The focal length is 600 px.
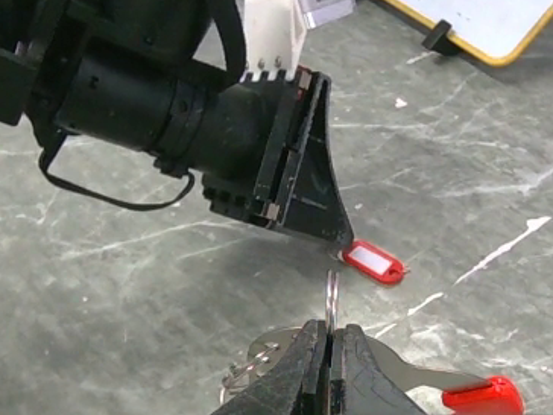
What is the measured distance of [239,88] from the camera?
360 mm

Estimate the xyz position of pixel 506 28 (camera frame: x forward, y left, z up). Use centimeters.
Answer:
(53.8, -21.0, 16.4)

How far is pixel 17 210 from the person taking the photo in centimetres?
50.6

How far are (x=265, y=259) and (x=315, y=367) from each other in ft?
1.090

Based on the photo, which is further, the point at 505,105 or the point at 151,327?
the point at 505,105

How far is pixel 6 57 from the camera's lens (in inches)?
10.93

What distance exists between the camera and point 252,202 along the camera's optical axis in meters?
0.353

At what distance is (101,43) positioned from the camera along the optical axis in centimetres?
30.1

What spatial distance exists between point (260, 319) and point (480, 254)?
0.165 metres

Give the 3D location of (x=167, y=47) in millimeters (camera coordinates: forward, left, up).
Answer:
(296, 50, 74)

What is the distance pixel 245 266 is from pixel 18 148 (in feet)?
0.835

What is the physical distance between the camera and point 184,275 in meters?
0.439

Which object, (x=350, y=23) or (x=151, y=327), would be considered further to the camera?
(x=350, y=23)

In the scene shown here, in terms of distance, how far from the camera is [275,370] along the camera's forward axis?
107 millimetres

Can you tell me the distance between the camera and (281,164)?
14.39 inches

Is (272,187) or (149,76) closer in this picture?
(149,76)

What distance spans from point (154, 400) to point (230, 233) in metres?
0.140

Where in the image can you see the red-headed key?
[483,394]
